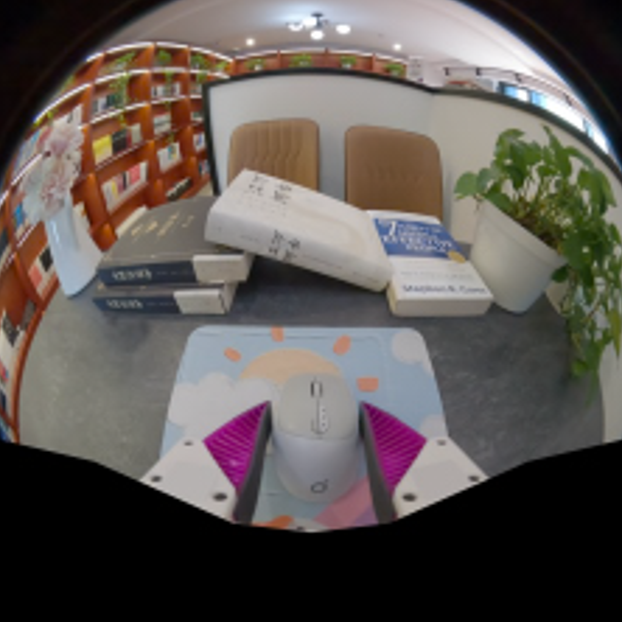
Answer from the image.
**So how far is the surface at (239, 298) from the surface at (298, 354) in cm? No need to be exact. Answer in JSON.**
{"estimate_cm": 11}

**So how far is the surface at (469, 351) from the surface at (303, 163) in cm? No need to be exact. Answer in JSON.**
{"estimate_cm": 101}

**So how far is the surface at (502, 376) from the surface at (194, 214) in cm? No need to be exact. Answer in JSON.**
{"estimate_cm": 45}

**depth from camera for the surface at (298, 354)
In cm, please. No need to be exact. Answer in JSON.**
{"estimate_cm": 23}

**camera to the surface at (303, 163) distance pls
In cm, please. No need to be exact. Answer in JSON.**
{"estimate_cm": 93}

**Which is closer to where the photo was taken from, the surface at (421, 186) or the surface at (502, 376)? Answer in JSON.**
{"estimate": "surface at (502, 376)"}

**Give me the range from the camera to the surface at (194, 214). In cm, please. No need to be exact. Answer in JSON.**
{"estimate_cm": 30}

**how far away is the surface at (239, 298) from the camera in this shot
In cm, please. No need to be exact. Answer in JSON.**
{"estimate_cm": 28}

